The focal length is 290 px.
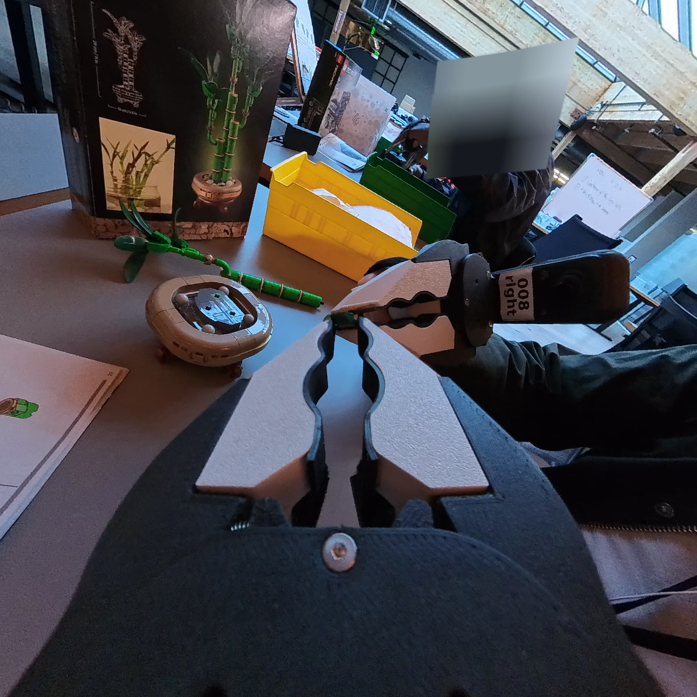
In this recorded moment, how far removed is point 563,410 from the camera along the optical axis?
369 millimetres

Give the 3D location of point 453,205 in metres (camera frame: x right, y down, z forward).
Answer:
(0.347, -0.473, 0.969)

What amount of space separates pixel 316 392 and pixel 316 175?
2.017ft

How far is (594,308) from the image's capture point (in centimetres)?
18.2

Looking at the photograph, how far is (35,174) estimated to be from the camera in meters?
0.346

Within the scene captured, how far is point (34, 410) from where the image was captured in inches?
7.69

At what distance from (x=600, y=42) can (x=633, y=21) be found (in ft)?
1.181

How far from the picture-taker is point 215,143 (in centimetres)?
33.6

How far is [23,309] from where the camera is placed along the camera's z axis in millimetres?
236

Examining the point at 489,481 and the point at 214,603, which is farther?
the point at 489,481

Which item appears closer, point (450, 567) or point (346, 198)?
point (450, 567)

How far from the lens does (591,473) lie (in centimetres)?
32.1

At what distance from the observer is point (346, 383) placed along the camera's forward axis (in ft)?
1.135

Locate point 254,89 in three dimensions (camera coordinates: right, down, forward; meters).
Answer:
(-0.105, -0.289, 0.327)

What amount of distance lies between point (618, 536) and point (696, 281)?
6.008 m

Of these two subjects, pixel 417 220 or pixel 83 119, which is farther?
pixel 417 220

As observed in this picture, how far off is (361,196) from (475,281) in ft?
1.569

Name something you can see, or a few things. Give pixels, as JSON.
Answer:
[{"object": "detached green bamboo stalk", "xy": [241, 277]}]
